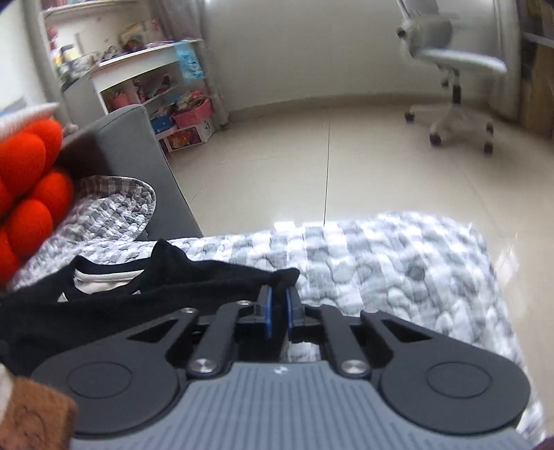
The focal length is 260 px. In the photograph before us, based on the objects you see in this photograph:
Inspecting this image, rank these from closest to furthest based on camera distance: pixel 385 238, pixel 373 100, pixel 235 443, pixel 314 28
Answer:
pixel 235 443 < pixel 385 238 < pixel 314 28 < pixel 373 100

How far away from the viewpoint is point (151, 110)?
1.480 m

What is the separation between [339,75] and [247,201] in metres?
1.205

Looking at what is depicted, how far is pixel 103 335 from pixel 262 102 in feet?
6.236

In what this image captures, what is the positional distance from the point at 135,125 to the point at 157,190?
0.570ft

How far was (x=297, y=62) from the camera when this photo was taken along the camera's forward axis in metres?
1.505

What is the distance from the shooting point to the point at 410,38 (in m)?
0.832

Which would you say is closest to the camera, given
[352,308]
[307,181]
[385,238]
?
[352,308]

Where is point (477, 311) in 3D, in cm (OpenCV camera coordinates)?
(13.4, 5.5, 12.8)

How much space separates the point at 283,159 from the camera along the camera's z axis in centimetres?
123.3

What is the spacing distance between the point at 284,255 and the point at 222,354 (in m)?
0.148

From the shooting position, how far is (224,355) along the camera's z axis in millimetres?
61

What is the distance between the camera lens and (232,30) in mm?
1389

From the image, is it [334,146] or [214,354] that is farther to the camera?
[334,146]

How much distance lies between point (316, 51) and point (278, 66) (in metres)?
0.294

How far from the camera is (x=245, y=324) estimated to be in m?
0.088

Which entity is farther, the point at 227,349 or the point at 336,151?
the point at 336,151

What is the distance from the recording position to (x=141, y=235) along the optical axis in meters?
0.470

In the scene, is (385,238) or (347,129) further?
(347,129)

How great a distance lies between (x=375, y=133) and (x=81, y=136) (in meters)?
1.313

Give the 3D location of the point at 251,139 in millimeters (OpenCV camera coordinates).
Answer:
(-163, -557, 1521)

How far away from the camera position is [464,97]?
1.348 metres

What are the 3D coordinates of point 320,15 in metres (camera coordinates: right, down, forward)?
(0.278, -1.417, 1.239)
